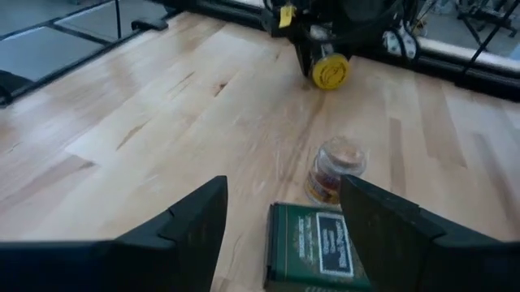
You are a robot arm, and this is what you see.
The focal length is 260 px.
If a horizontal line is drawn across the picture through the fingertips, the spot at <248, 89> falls above it.
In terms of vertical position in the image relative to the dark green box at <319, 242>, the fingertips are further up.
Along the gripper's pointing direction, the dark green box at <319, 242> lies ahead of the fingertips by 5 cm.
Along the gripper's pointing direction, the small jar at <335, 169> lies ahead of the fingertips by 9 cm.
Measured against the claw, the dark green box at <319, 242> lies right.
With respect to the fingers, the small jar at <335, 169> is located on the right.
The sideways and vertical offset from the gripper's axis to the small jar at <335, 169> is 5 cm right and 4 cm down.
